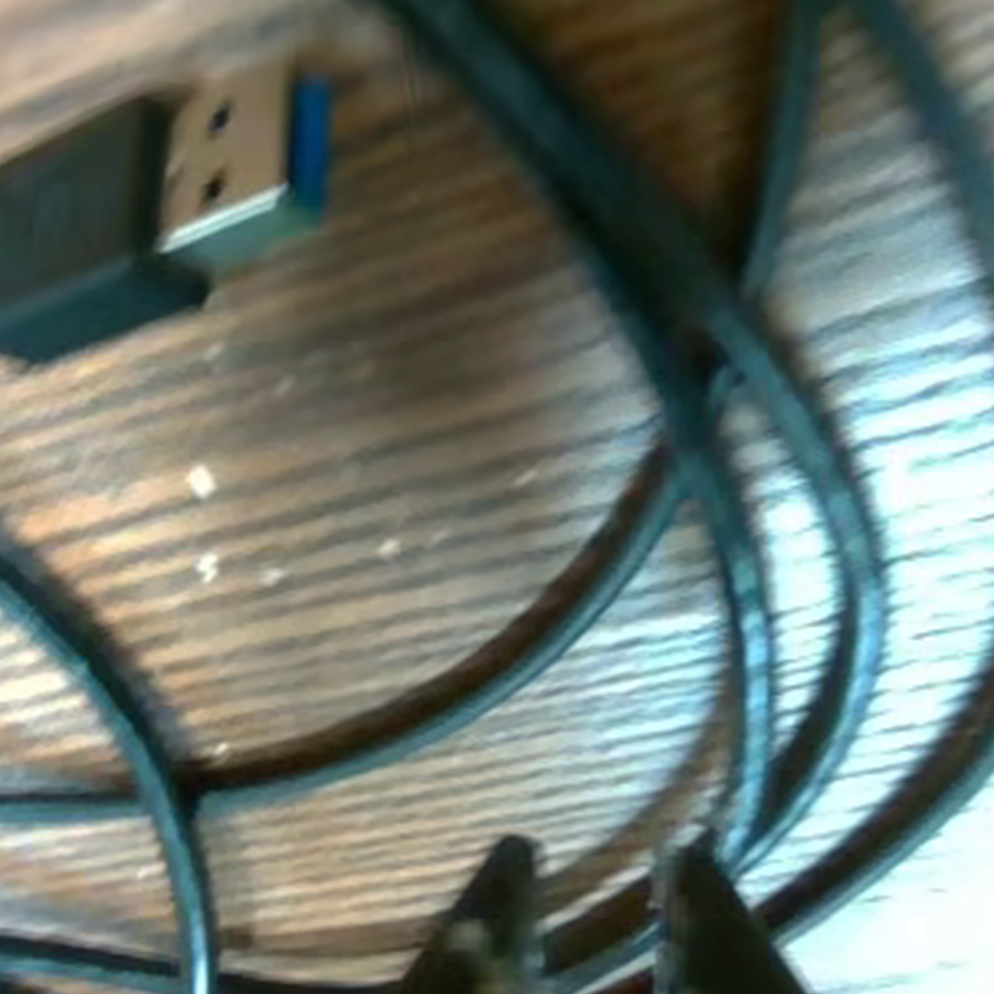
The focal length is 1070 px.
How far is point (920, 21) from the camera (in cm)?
7.8
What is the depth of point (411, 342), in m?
0.096
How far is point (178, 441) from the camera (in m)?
0.104
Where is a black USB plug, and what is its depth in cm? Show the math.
Location: (90, 237)
Edges: (59, 137), (131, 330)
Size in the image = √((131 - 59)² + (330 - 137)²) = 206 px
Physical size ≈ 1.5 cm
Distance from the camera = focal length × physical size / size in the image = 1070 × 1.5 / 206 = 7.8 cm
